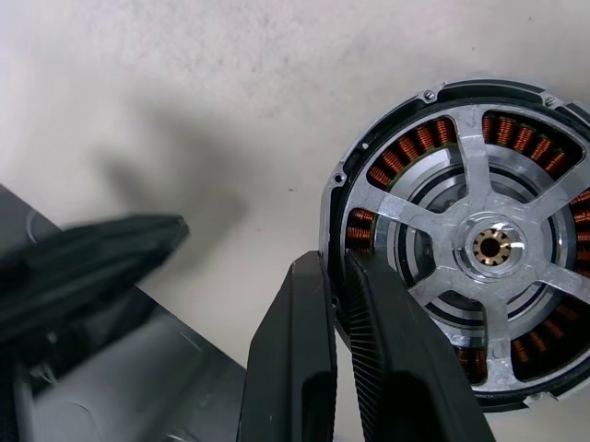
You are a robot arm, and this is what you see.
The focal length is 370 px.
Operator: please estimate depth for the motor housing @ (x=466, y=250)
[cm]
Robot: 8.7 centimeters.
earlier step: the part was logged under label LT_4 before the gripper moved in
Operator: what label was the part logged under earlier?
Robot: it was logged under LT_4.
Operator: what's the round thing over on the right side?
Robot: it looks like an electric motor with a silver spoked frame and copper windings.
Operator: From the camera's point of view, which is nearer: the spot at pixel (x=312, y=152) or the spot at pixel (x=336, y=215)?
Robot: The spot at pixel (x=336, y=215).
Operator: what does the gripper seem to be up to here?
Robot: it seems to be lining up to grab the rim of the motor, or maybe letting go of it.
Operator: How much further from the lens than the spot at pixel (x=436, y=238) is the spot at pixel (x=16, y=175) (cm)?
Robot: 12.0 centimeters.
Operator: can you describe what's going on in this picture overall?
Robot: a round motor with a silver spoked frame and copper coils sits on a pale, slightly speckled surface. dark gripper fingers reach in from the bottom, right up by the motor's edge, and another dark, blurry pointed shape is at the left. there's a dark grey area in the lower left corner.
